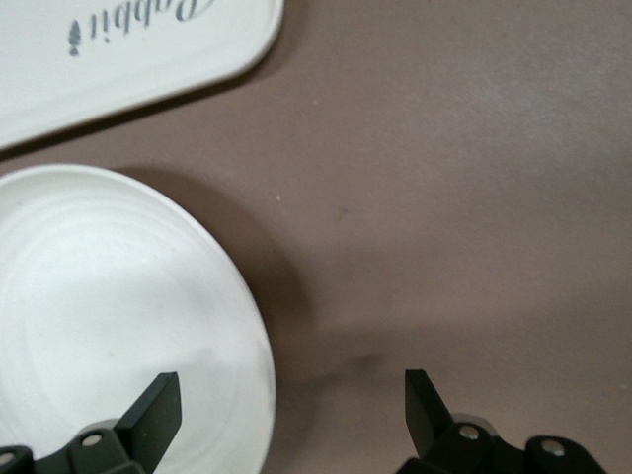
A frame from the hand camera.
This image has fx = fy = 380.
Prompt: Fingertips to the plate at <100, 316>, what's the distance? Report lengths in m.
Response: That's about 0.117 metres.

